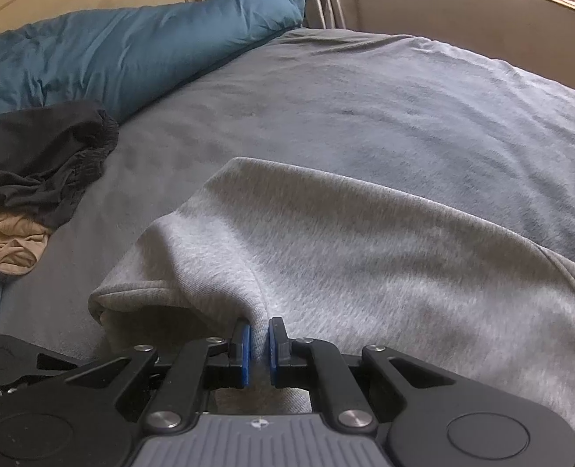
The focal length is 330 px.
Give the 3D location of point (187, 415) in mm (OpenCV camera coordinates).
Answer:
(-20, 37, 57)

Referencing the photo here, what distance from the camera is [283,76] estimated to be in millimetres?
546

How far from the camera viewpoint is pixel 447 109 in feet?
1.266

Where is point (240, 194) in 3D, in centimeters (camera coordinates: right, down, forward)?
(-4.3, -3.6, 29.3)

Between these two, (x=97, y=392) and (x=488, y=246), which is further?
(x=488, y=246)

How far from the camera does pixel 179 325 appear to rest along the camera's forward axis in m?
0.193

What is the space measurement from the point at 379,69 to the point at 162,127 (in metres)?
0.385

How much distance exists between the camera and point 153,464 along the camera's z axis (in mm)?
41

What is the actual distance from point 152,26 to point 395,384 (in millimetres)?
807

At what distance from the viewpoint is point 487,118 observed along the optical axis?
360 mm

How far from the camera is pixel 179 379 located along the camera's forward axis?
0.071m

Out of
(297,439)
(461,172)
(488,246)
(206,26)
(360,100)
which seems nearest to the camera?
(297,439)

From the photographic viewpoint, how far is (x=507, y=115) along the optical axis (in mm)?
362

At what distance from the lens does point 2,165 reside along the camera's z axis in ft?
1.231

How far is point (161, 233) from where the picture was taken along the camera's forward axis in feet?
0.713

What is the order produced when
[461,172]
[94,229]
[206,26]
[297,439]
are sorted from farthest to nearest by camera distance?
[206,26] → [94,229] → [461,172] → [297,439]

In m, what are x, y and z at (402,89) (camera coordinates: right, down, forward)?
(0.178, -0.220, 0.445)

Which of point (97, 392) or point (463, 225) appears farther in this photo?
point (463, 225)

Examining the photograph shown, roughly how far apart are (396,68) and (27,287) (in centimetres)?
66.6

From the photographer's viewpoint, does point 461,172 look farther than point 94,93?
No

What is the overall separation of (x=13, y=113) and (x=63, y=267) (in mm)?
349

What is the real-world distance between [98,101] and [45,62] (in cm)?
24.8

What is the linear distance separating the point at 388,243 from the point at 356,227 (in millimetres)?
28
